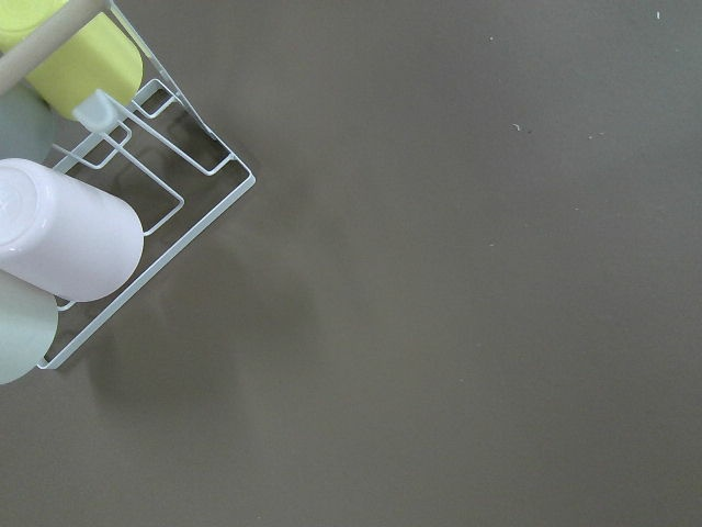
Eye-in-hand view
Question: What distance is the spot at pixel [475, 383] from the camera at? In cm, please. Reply in plain English.
Answer: It's roughly 38.7 centimeters from the lens.

Question: In this picture, how far from the camera is the spot at pixel [406, 158]? In cm, please. Reply in plain English.
Answer: Maybe 43.2 centimeters.

Question: Depth estimate for the spot at pixel [374, 468], please. In cm, please. Reply in plain English.
Answer: That's 37.9 centimeters.

Question: The spot at pixel [670, 260]: more than 20 centimeters from the lens or not? Return a boolean.
Answer: true

Question: From the camera, how far is the spot at pixel [468, 175]? In cm, please. Reply in plain English.
Answer: It's roughly 42.5 centimeters from the lens.

